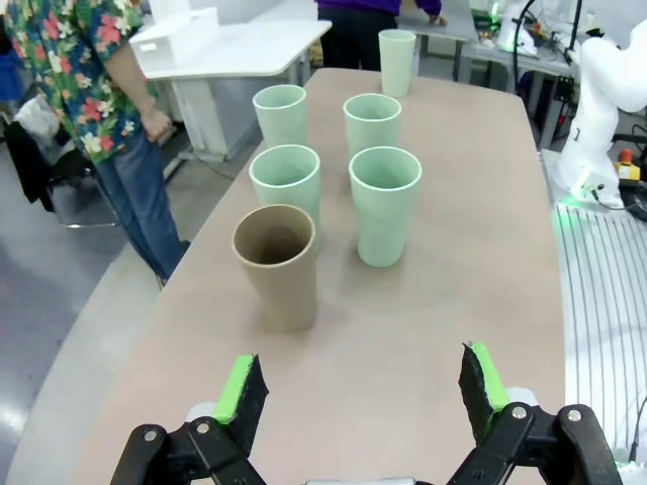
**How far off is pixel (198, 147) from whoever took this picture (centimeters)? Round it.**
237 centimeters

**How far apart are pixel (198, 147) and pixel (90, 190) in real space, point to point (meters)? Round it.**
0.86 meters

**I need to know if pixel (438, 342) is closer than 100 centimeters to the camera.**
yep

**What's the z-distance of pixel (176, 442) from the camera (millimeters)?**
89 millimeters

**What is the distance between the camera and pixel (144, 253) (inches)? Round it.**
56 inches

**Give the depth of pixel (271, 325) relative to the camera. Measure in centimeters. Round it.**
49 centimeters

